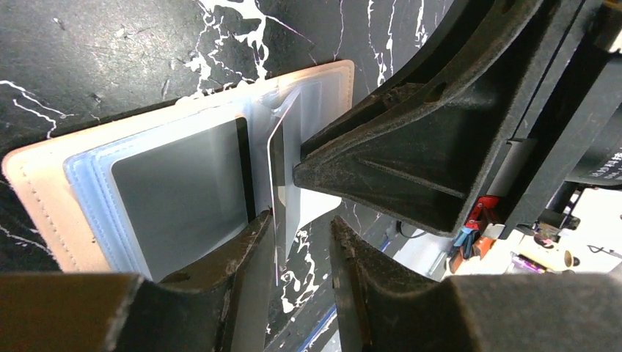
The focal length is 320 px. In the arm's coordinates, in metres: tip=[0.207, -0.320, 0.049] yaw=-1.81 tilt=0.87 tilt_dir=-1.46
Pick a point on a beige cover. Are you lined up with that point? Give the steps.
Beige cover: pixel (33, 171)
Where the gripper would land if lowered vertically: (264, 195)
Offset right in the image ≈ -0.079 m
Offset up in the image ≈ 0.049 m
Image right, in the arm's axes = (cos(yaw), sin(yaw)) = (cos(-1.81), sin(-1.81)) = (-0.237, -0.972)
Image up, in the arm's axes = (-sin(yaw), cos(yaw)) = (0.972, -0.237)
Move = offset right * image right + offset up * image up = -0.079 * (-0.237, -0.972) + 0.049 * (0.972, -0.237) = (0.066, 0.065) m
New position = tip + move = (0.207, -0.320) + (0.066, 0.065) = (0.273, -0.255) m
Length of the move = sqrt(0.066^2 + 0.065^2) = 0.093 m
Lined up (within 0.02 m)? 0.093 >= 0.02, so no
